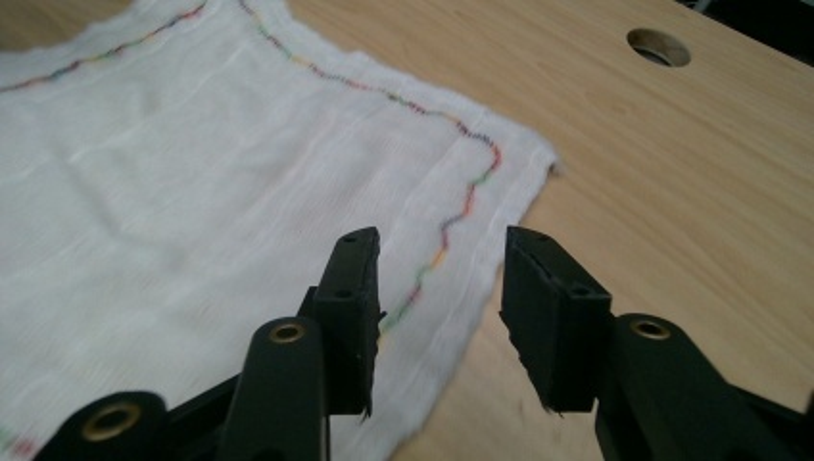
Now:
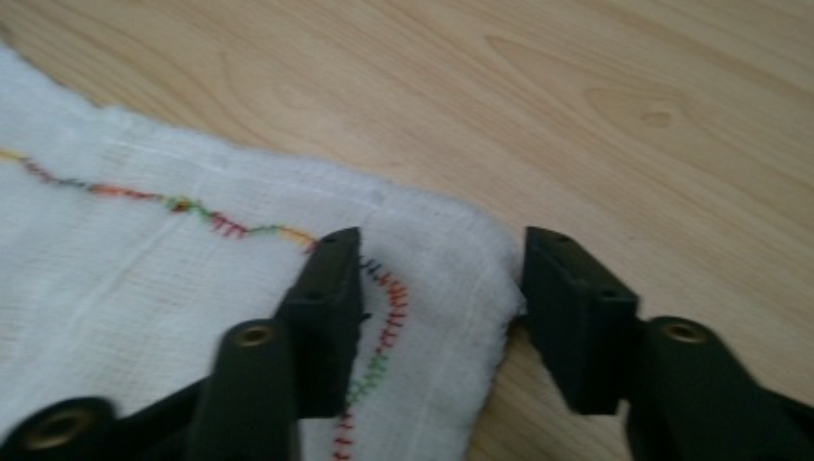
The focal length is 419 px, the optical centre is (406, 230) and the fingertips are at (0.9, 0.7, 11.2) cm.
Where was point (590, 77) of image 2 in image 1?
[588, 88]
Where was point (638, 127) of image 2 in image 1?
[610, 111]
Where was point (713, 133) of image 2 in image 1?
[646, 120]
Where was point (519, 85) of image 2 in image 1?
[553, 85]
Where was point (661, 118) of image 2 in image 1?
[622, 110]
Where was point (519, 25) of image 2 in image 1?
[554, 61]
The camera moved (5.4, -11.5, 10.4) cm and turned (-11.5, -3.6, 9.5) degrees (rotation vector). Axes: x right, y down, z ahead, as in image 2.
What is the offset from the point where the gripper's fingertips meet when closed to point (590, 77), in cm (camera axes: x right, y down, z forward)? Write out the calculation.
Match in image 1: (588, 88)
Lens distortion: small
With the camera's turn undone = (588, 88) rotated by (11.5, 3.6, -9.5) degrees = (604, -56)
Parallax in y = -56 - 77 = -133 px
Pixels from centre = -56 - 230 = -286 px
Depth = (focal length * move down - pixels from centre * move ahead) / parallax = (419 * (-11.5) - (-286) * 10.4) / (-133) = (-4818.5 - (-2974.4)) / (-133) = -1844.1 / (-133) = 13.9 cm
Right of the camera = (x - centre x) * depth / focal length = (590 - 406) * 13.9 / 419 = 6.1 cm
Down from the camera = (y - centre y) * depth / focal length = (77 - 230) * 13.9 / 419 = -5.1 cm
From the fingertips = (right, down, depth) - fingertips = (6.1, -5.1, 13.9) - (0.9, 0.7, 11.2) = (5.2, -5.8, 2.7) cm
Between the fingers? no
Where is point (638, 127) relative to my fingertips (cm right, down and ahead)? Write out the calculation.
Match in image 1: (610, 111)
Lens distortion: small
With the camera's turn undone = (610, 111) rotated by (11.5, 3.6, -9.5) degrees = (632, -33)
Parallax in y = -33 - 127 = -160 px
Pixels from centre = -33 - 230 = -263 px
Depth = (focal length * move down - pixels from centre * move ahead) / parallax = (419 * (-11.5) - (-263) * 10.4) / (-160) = (-4818.5 - (-2735.2)) / (-160) = -2083.3 / (-160) = 13.0 cm
Right of the camera = (x - centre x) * depth / focal length = (638 - 406) * 13.0 / 419 = 7.2 cm
Down from the camera = (y - centre y) * depth / focal length = (127 - 230) * 13.0 / 419 = -3.2 cm
From the fingertips = (right, down, depth) - fingertips = (7.2, -3.2, 13.0) - (0.9, 0.7, 11.2) = (6.3, -3.9, 1.8) cm
Between the fingers? no
